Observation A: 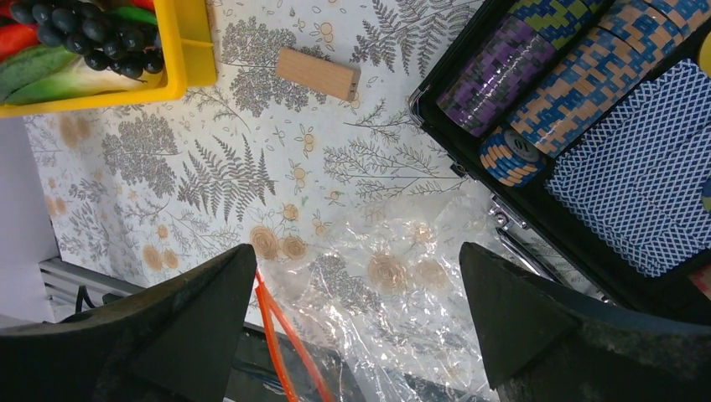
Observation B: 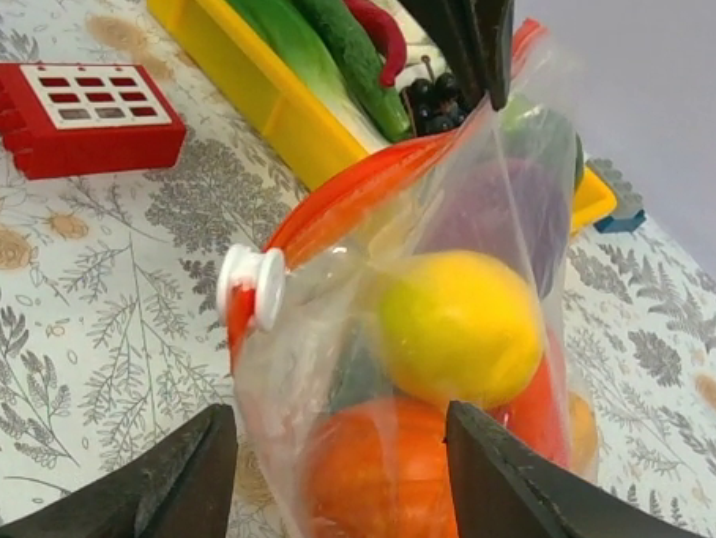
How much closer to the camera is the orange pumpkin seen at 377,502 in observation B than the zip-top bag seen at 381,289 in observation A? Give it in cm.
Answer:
17.0
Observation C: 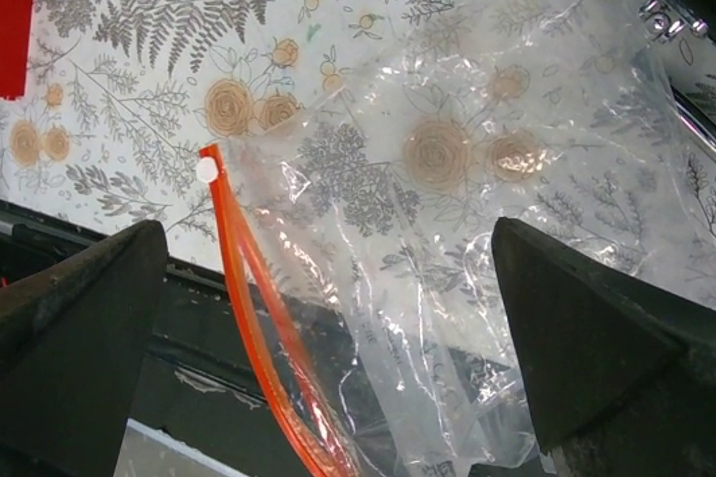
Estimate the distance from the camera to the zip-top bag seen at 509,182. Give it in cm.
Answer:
31.3
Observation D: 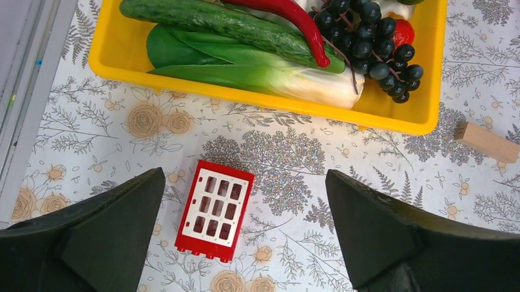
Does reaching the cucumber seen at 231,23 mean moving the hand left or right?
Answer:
left
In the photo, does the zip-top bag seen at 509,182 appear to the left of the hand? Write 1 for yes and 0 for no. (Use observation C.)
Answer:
0
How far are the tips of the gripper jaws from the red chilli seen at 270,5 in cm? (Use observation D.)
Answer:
19.2
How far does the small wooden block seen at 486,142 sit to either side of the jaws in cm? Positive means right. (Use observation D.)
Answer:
+30.5
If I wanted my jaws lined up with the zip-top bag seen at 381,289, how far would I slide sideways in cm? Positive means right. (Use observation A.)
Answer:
+2.3
